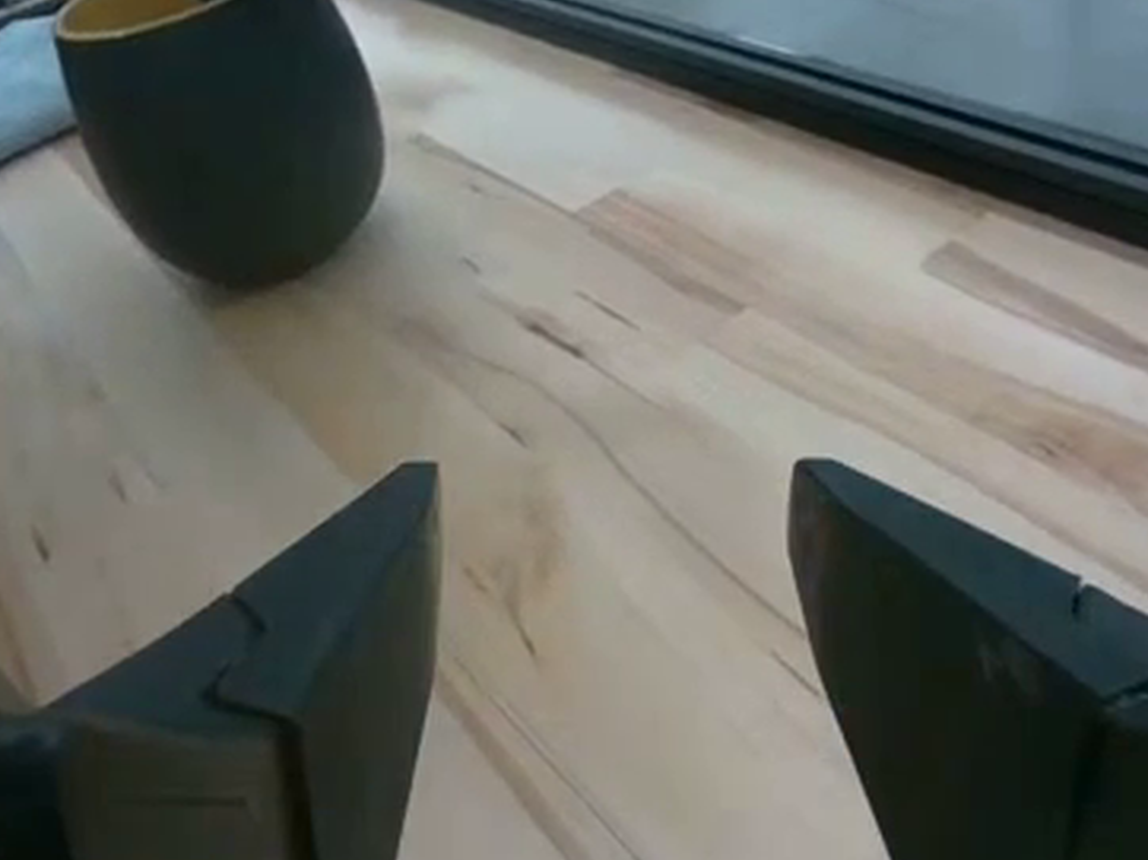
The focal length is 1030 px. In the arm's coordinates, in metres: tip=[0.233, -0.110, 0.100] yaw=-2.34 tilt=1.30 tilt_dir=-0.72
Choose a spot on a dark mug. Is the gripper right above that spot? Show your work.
Dark mug: pixel (236, 122)
Spot straight below the gripper: below the picture
Gap right in the picture ≈ -0.116 m
Gap up in the picture ≈ 0.237 m
Picture right, in the arm's axes = (cos(yaw), sin(yaw)) = (cos(-2.34), sin(-2.34)) = (-0.696, -0.718)
Picture up, in the arm's axes = (-sin(yaw), cos(yaw)) = (0.718, -0.696)
Move = gap right * picture right + gap up * picture up = -0.116 * (-0.696, -0.718) + 0.237 * (0.718, -0.696) = (0.251, -0.082) m
New position = tip + move = (0.233, -0.110) + (0.251, -0.082) = (0.484, -0.192) m
Length of the move = sqrt(0.251^2 + (-0.082)^2) = 0.264 m
Lined up (within 0.02 m)? 0.264 >= 0.02, so no
